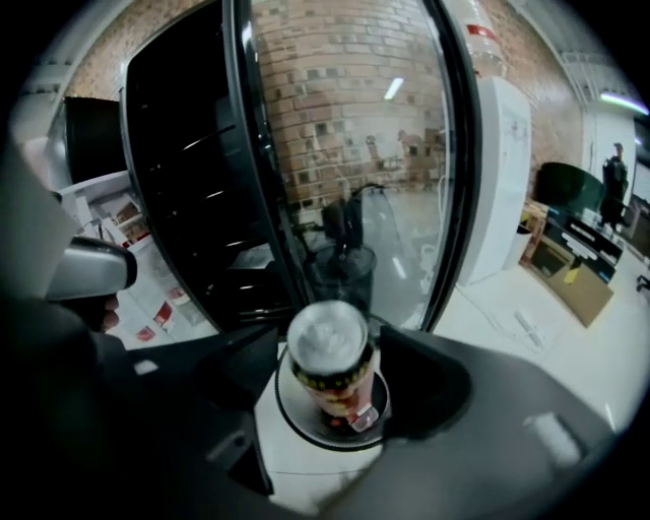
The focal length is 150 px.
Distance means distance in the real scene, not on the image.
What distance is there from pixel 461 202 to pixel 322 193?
0.540 meters

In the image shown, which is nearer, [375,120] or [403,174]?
[375,120]

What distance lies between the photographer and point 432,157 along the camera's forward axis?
1.906ft

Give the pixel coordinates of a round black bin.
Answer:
(299,429)

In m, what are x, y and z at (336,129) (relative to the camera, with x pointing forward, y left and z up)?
(0.517, -0.040, 0.510)

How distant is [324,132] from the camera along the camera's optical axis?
52.0 centimetres

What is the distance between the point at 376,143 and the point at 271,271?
670mm

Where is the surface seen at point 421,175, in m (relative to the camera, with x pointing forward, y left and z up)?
(0.629, -0.464, 0.393)

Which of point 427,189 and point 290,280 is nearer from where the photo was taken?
point 290,280

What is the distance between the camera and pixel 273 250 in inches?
10.00

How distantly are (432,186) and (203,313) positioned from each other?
1.121 metres

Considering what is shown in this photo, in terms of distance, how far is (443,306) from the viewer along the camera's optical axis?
1.087ft

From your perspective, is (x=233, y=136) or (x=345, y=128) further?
(x=345, y=128)

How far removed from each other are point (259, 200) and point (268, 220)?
0.034 meters

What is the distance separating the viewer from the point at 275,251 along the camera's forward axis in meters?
0.255

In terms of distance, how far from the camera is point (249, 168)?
18.5 centimetres

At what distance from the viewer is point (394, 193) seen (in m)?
0.664

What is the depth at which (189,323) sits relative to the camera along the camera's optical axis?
60.0cm

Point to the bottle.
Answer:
(332, 391)
